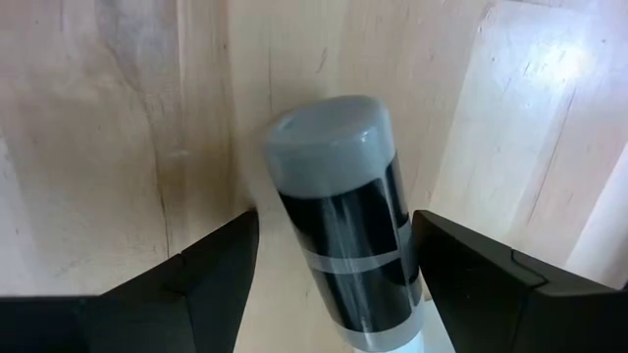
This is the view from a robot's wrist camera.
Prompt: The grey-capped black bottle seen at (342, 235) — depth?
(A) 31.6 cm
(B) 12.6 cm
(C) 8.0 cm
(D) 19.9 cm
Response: (C) 8.0 cm

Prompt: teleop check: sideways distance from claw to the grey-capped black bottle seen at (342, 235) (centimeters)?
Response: 0.3 cm left

